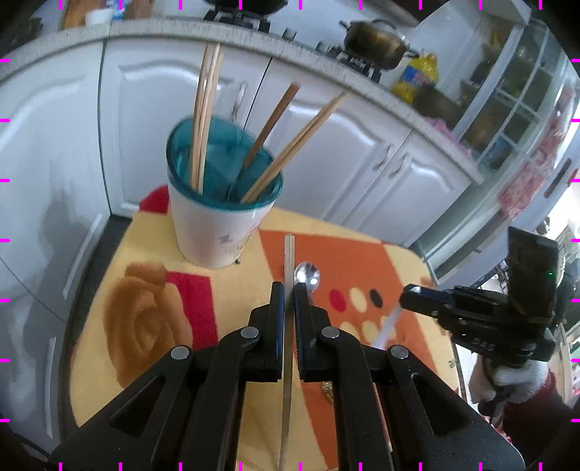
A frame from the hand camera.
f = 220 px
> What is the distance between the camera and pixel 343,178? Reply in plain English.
The camera is 669 mm from pixel 343,178.
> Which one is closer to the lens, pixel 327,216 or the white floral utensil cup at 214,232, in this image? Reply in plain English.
I'd say the white floral utensil cup at 214,232.
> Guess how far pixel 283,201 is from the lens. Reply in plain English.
It's 730 mm away.
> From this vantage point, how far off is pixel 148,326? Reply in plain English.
Pixel 148,326 sits about 185 mm away.
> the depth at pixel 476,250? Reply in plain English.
875 mm or so.
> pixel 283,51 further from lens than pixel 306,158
No.
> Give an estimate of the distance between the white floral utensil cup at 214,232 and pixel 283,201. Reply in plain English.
It comes to 547 mm.
